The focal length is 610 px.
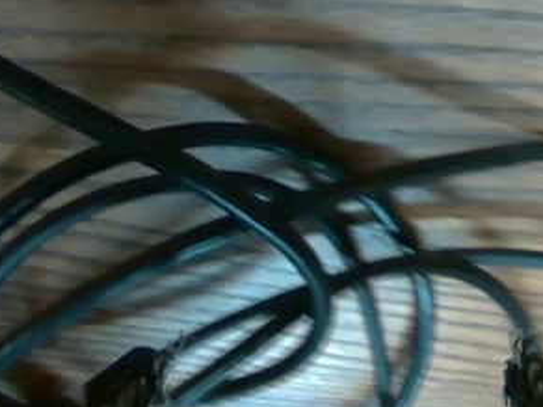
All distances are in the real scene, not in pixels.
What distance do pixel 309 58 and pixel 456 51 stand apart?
30 millimetres

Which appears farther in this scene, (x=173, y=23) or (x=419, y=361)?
(x=419, y=361)

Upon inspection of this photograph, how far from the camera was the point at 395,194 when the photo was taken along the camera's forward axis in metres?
0.137

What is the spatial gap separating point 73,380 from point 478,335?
112 millimetres

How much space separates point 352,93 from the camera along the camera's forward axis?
4.87 inches

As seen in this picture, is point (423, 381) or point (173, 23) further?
point (423, 381)

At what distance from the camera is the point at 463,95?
0.401 feet

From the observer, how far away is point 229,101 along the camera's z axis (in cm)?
12.6

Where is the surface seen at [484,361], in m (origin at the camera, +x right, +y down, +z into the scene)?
(0.060, 0.045, 0.167)

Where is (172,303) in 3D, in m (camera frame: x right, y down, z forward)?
(-0.024, 0.025, 0.159)

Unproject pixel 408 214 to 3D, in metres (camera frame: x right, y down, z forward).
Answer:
(0.032, 0.003, 0.140)

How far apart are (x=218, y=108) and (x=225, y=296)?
0.052 m

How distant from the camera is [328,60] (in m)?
0.120

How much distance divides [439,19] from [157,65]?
5.7 centimetres

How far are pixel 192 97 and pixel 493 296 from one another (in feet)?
0.297

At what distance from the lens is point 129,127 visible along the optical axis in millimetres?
126

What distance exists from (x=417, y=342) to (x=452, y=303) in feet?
0.053

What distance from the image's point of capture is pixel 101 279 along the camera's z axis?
0.152 m

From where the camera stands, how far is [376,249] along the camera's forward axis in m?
0.146

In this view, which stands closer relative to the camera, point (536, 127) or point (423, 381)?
point (536, 127)

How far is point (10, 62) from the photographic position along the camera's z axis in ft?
0.408

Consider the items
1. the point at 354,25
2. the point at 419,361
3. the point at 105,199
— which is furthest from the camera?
the point at 419,361

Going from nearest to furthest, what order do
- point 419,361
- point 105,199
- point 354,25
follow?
1. point 354,25
2. point 105,199
3. point 419,361
